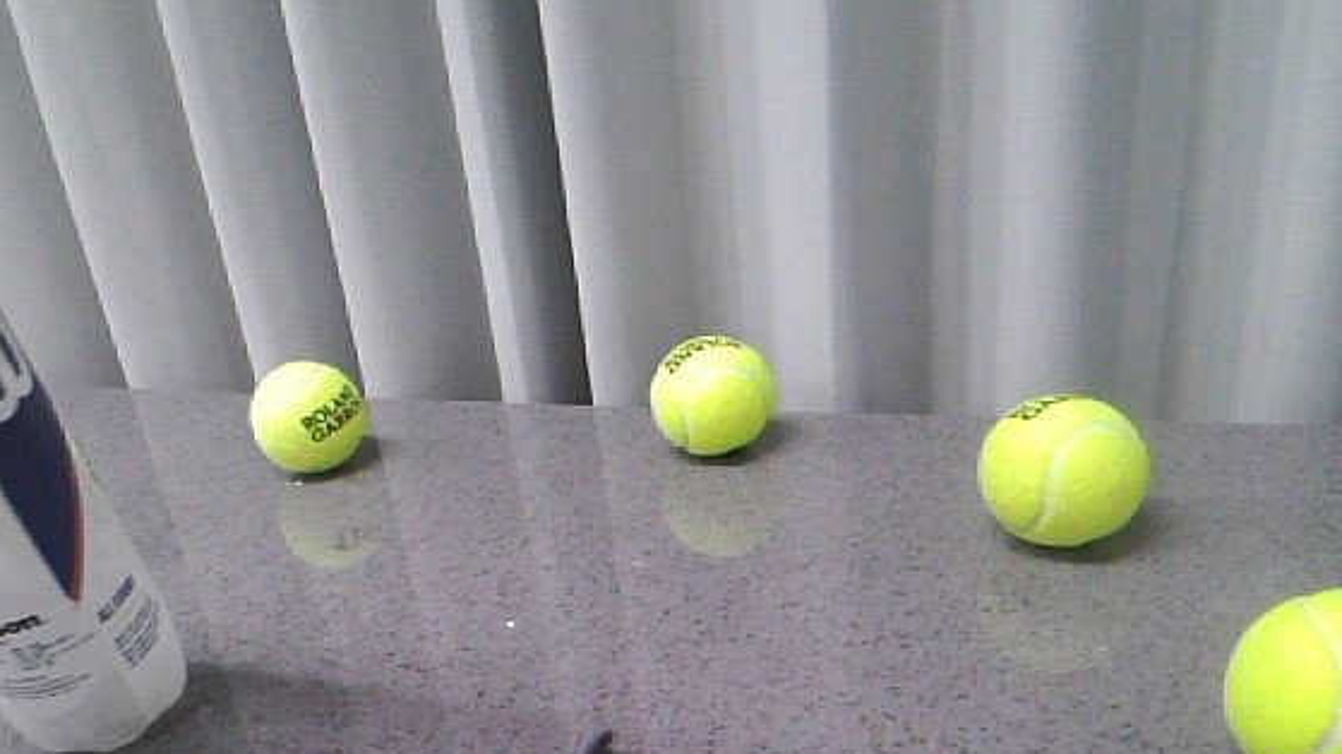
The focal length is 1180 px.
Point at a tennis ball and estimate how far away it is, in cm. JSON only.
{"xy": [1067, 464], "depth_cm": 48.9}
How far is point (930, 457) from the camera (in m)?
0.629
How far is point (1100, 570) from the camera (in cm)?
50.6
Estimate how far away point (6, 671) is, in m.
0.444
